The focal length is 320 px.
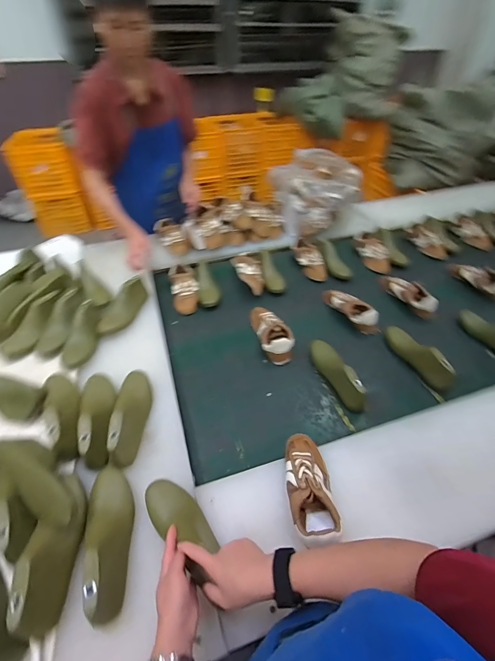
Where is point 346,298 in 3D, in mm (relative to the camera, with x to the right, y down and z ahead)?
(326, -106, 1061)

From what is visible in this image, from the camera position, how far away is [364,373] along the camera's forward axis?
0.961 m

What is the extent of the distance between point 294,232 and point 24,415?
3.734ft

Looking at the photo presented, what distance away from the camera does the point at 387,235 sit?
140.3cm

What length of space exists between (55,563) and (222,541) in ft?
0.877

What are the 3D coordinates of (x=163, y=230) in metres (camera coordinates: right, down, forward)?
(-0.349, -0.415, 1.331)

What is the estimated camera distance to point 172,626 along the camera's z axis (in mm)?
403

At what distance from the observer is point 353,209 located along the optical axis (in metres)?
1.444

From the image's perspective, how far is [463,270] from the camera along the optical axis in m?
1.272

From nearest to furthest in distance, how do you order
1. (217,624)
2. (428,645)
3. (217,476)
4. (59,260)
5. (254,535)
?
(428,645), (217,624), (254,535), (217,476), (59,260)

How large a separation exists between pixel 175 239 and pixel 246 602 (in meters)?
1.163

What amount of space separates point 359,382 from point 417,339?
1.520ft

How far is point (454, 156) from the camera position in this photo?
175.5 centimetres

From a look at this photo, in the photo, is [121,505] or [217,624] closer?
[217,624]

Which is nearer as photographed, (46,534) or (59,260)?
(46,534)

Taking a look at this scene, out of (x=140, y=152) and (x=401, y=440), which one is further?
(x=140, y=152)

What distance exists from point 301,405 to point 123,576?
20.05 inches

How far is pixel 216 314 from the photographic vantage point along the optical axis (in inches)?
43.11

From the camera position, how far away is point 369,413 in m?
0.821

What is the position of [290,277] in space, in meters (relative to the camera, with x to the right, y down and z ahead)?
(0.161, -0.197, 1.196)

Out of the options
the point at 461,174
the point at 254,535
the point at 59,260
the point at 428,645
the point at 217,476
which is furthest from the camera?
the point at 461,174

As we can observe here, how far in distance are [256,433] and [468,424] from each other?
1.842 feet

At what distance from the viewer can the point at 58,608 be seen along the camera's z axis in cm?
49.5
